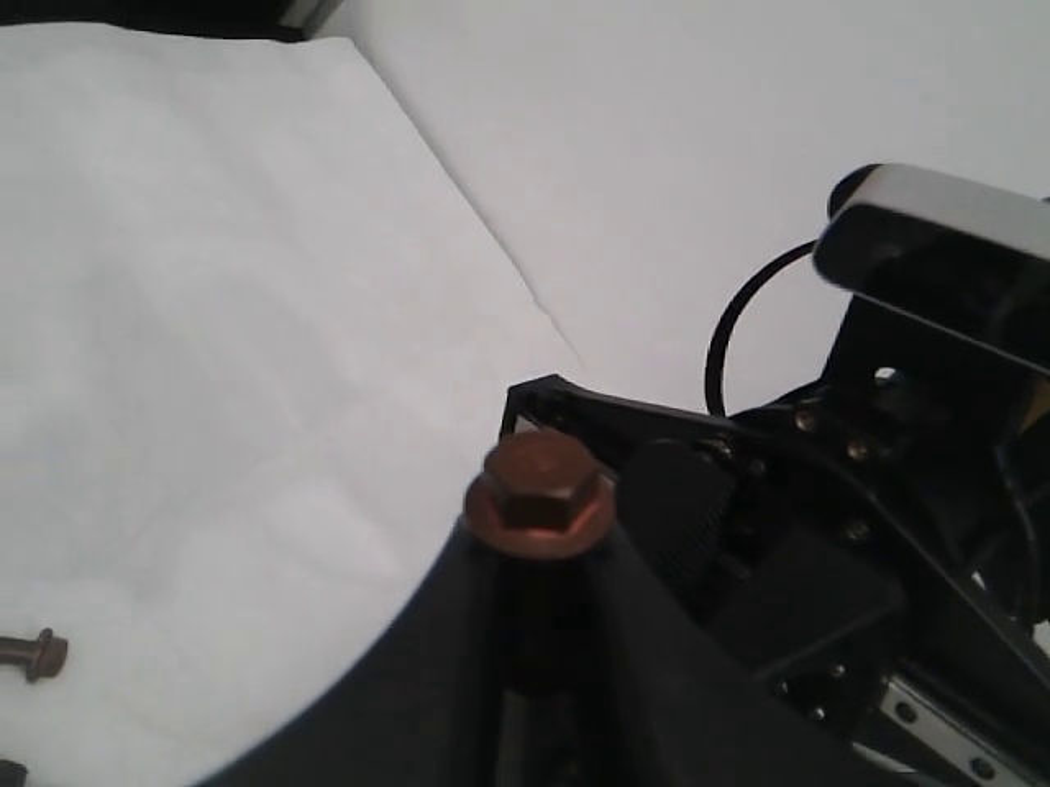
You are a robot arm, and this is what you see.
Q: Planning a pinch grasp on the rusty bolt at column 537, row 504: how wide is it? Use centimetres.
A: 1.9 centimetres
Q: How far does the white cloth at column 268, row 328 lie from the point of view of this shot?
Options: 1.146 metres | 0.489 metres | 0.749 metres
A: 0.489 metres
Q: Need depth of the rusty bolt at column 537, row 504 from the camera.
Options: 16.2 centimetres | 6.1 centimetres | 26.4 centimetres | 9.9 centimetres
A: 9.9 centimetres
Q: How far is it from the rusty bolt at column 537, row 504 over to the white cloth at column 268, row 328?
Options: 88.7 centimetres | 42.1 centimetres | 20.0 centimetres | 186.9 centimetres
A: 42.1 centimetres
